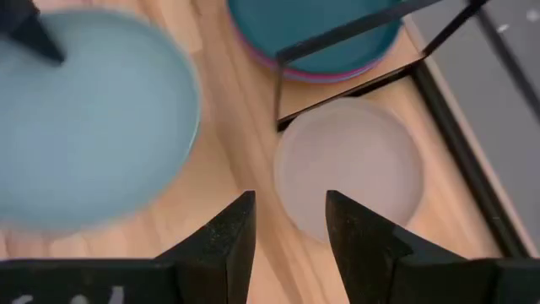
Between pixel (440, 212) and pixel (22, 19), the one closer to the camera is pixel (22, 19).
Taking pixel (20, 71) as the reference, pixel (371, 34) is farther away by 6.9 centimeters.
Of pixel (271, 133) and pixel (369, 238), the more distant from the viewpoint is pixel (271, 133).
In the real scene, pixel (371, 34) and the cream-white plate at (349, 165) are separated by 15.5 centimeters, point to point.
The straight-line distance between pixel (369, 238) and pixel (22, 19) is 28.6 centimeters.
